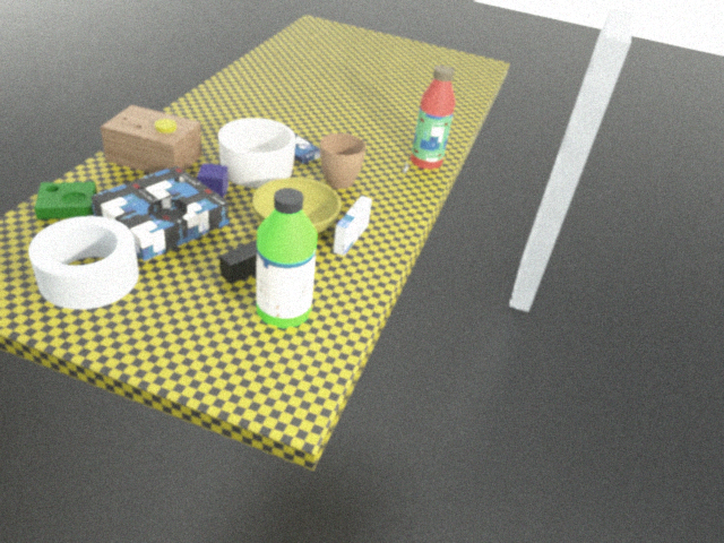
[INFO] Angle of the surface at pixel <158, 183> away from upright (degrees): 90
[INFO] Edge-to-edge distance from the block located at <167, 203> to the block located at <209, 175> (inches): 0.2
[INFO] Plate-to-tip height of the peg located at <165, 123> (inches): 0.3
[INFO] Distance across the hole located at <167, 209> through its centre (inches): 2.0
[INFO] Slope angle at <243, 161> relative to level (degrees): 89
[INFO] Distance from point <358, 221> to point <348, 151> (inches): 6.9
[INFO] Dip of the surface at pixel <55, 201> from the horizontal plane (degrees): 2
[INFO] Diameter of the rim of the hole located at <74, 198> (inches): 1.2
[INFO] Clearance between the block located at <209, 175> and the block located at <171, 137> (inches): 1.6
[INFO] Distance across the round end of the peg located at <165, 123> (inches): 1.2
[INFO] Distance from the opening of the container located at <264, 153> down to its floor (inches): 1.9
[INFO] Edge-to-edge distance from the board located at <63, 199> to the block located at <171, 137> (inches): 3.0
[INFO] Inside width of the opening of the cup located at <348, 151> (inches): 2.5
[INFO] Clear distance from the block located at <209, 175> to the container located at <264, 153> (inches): 0.5
